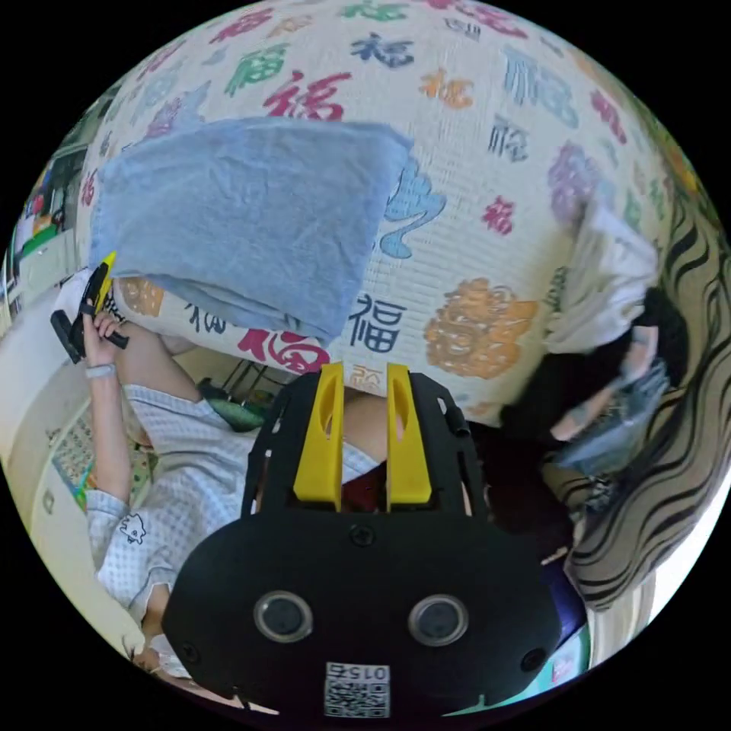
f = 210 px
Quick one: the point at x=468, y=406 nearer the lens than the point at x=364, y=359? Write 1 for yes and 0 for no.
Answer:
0
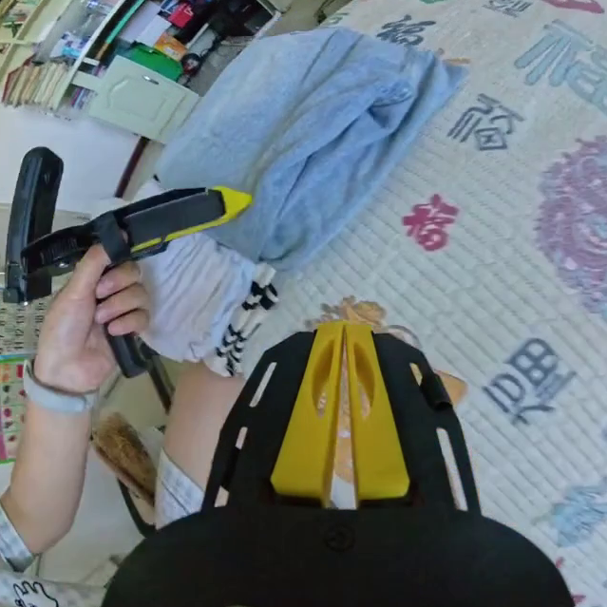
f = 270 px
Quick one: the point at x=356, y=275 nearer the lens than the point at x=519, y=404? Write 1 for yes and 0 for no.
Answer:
0
